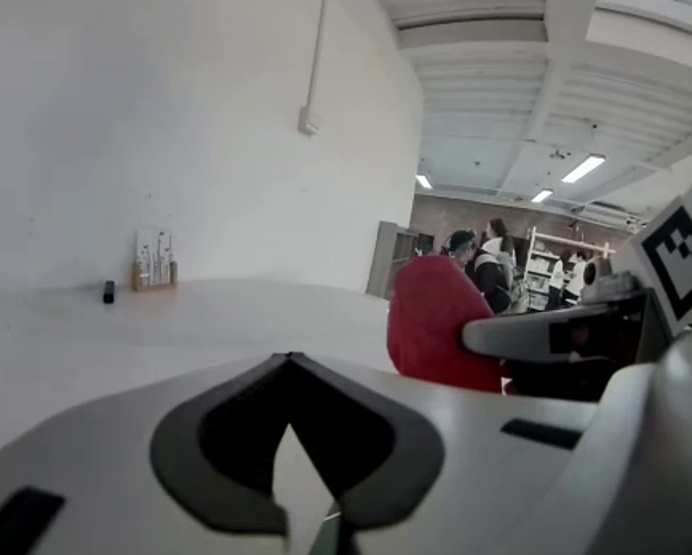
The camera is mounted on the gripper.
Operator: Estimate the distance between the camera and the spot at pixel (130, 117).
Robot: The camera is 0.29 metres from the spot at pixel (130, 117).
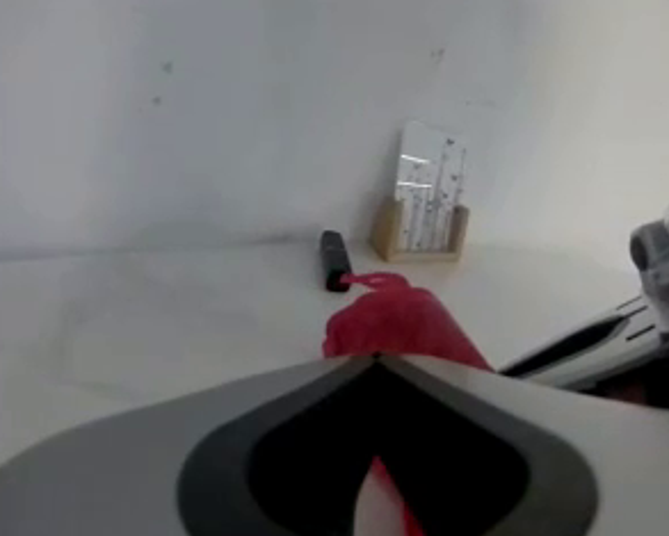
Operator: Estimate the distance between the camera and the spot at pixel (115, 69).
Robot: The camera is 0.21 metres from the spot at pixel (115, 69).
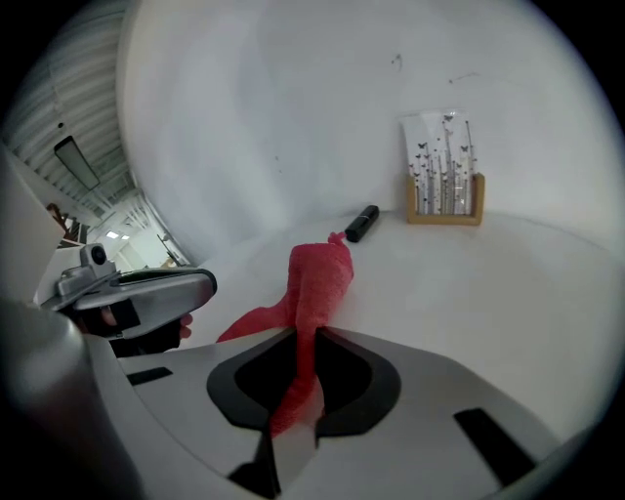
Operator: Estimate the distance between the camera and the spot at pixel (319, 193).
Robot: The camera is 0.26 metres from the spot at pixel (319, 193).
